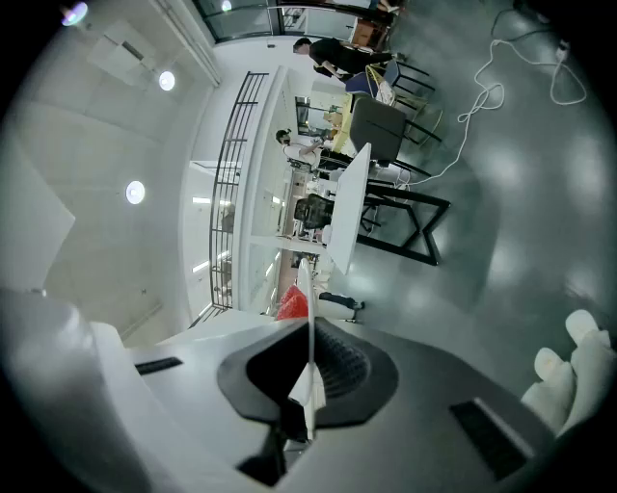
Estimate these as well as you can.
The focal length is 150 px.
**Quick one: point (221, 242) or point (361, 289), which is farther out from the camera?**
point (221, 242)

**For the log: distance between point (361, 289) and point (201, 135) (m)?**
about 6.14 meters

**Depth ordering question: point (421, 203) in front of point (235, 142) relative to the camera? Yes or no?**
yes

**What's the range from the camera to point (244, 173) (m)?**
about 3.34 meters

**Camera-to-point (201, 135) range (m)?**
about 3.29 meters

